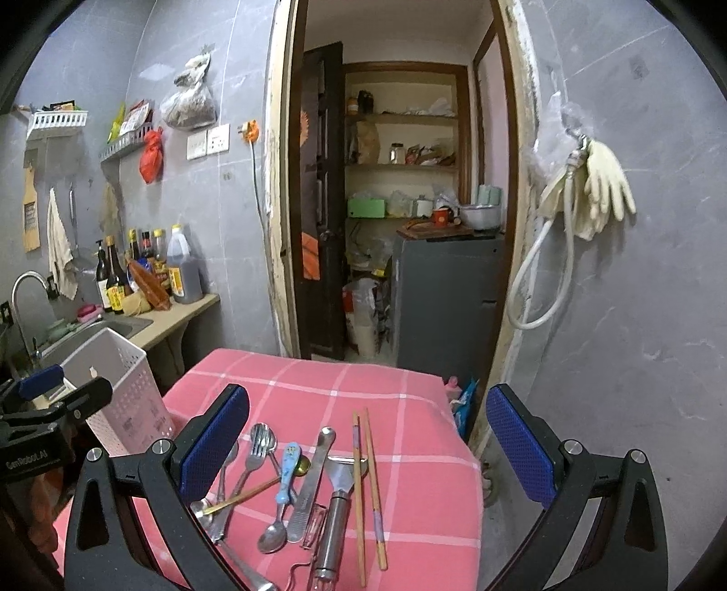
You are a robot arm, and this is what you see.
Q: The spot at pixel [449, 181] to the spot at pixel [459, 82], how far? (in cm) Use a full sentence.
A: The spot at pixel [449, 181] and the spot at pixel [459, 82] sit about 77.8 cm from each other.
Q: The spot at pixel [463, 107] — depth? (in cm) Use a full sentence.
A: Relative to the camera, the spot at pixel [463, 107] sits at a depth of 146.7 cm.
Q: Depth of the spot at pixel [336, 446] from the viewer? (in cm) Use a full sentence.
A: In camera coordinates, the spot at pixel [336, 446] has a depth of 31.8 cm.
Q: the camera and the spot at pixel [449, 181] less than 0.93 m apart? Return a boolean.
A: false
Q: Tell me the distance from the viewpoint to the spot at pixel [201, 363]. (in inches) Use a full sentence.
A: The spot at pixel [201, 363] appears at a camera distance of 19.3 in.
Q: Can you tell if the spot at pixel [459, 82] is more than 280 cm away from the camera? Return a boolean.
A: false
